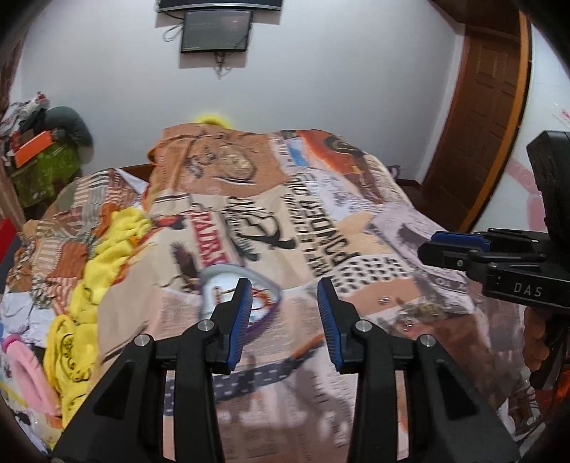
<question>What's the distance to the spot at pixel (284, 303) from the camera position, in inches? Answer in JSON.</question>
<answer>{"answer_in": 10.5}</answer>
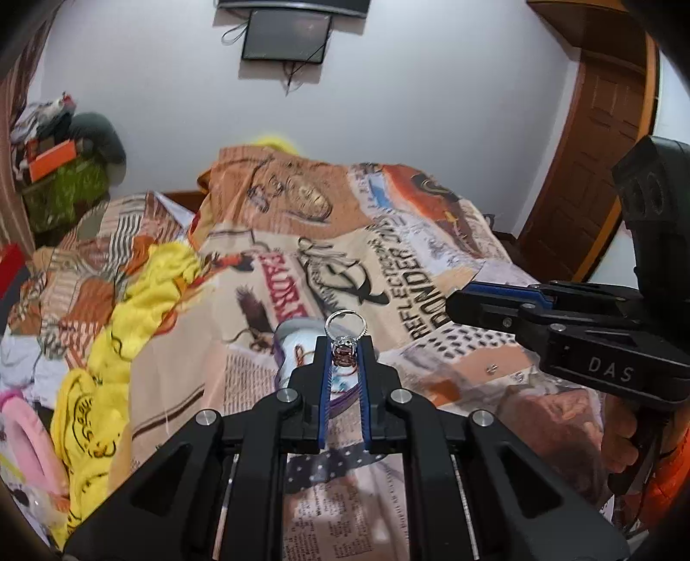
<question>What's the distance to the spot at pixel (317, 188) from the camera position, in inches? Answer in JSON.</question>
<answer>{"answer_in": 25.9}</answer>
